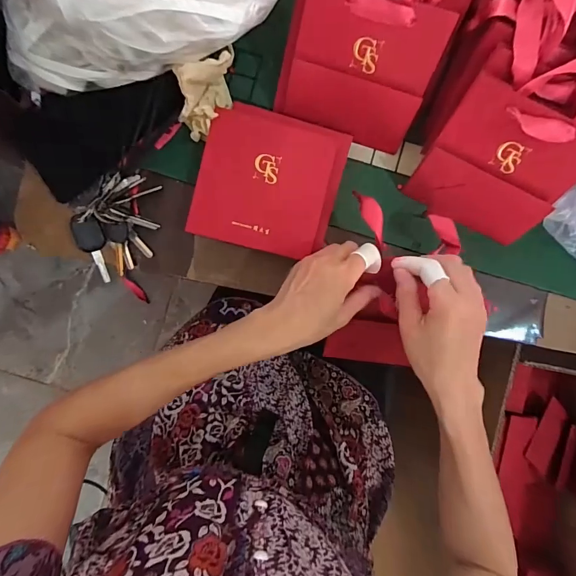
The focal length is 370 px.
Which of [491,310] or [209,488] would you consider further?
[491,310]

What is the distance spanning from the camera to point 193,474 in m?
0.38

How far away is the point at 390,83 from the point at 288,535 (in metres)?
0.46

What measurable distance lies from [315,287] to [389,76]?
9.26 inches

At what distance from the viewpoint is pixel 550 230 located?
42.7 cm

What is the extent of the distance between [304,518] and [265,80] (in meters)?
0.48

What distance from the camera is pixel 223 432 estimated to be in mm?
473

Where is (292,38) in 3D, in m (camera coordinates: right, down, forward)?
(0.004, -0.252, 0.373)

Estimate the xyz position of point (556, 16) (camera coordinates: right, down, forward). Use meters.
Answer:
(0.224, -0.226, 0.309)

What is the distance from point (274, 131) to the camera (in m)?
0.41

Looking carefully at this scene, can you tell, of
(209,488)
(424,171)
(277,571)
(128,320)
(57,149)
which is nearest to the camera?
(277,571)

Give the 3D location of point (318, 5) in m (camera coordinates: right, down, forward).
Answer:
(0.028, -0.263, 0.345)

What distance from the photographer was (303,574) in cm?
30.5

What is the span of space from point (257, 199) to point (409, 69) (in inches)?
7.89

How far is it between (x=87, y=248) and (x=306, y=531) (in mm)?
378

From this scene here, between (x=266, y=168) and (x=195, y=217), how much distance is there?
9.5 centimetres

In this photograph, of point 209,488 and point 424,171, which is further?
point 424,171

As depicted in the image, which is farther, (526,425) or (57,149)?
(526,425)

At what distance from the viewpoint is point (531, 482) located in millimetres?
717

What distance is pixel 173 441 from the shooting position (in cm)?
47.0

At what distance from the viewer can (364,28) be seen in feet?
1.16

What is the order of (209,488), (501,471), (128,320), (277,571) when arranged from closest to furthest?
(277,571) < (209,488) < (501,471) < (128,320)

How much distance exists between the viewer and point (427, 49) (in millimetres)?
354
